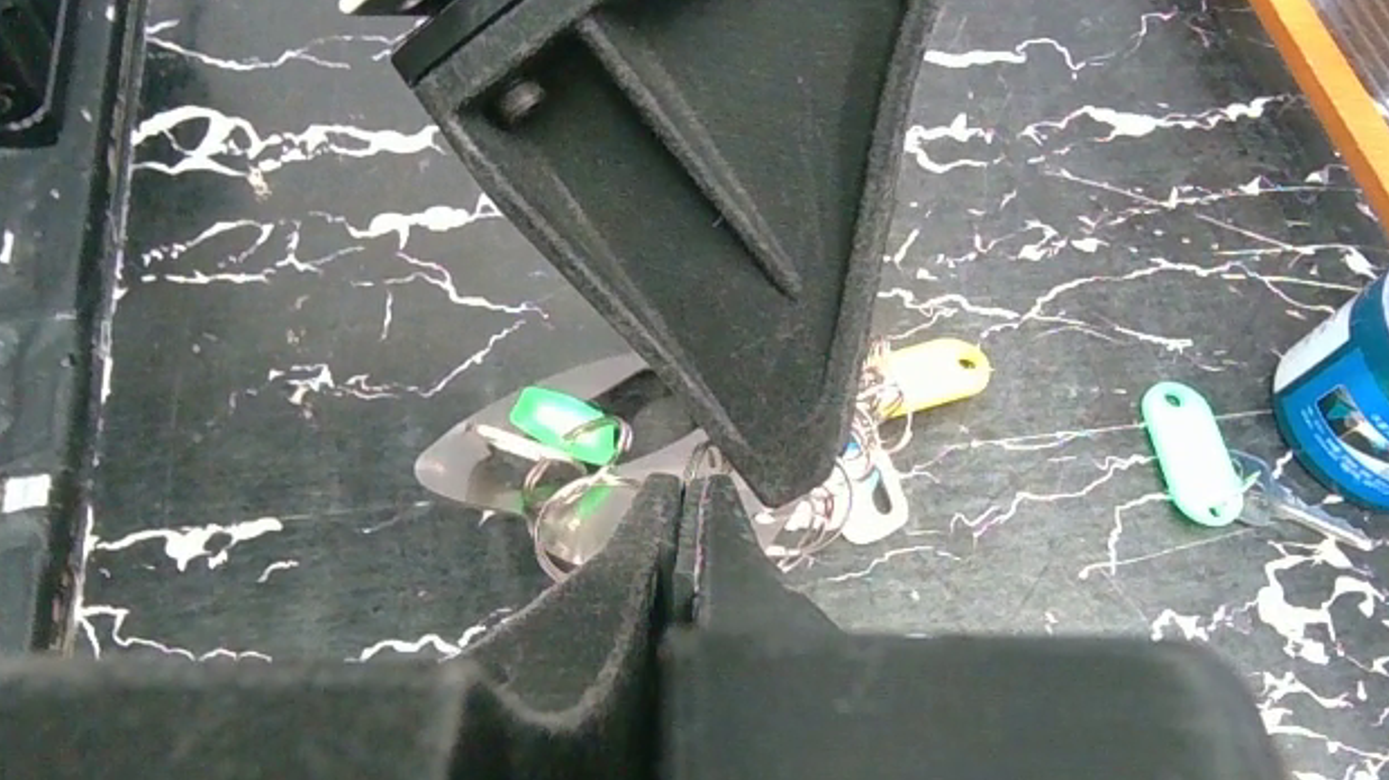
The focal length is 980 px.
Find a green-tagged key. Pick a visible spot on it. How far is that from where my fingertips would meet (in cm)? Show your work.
Where the fingertips would meet: at (685, 496), depth ≈ 14.9 cm
Green-tagged key: at (554, 416), depth ≈ 21.0 cm
Ahead = object depth - fingertip depth = 21.0 - 14.9 = 6.1 cm
Right of the fingertips ≈ -3.1 cm
Down from the fingertips ≈ -1.0 cm
Straight-line distance = √(ahead² + right² + down²) = √(6.1² + (-3.1)² + (-1.0)²) = 6.9 cm
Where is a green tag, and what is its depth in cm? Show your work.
Pixel: (1181, 425)
Opposite edges: (1160, 383), (1222, 525)
Size in the image = √((1222 - 1160)² + (525 - 383)²) = 155 px
True size ≈ 4.8 cm
Depth = focal length × true size / size in the image = 980 × 4.8 / 155 = 30.3 cm
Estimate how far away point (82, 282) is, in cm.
27.2
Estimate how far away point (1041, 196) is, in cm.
34.6
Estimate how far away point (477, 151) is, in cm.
12.2
